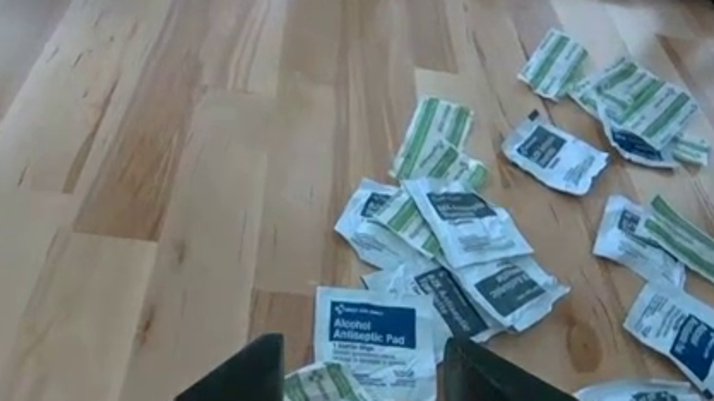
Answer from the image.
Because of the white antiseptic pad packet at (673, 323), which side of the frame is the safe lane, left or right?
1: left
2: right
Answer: 1
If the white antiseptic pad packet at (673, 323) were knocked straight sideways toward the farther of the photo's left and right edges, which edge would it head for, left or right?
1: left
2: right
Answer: 1
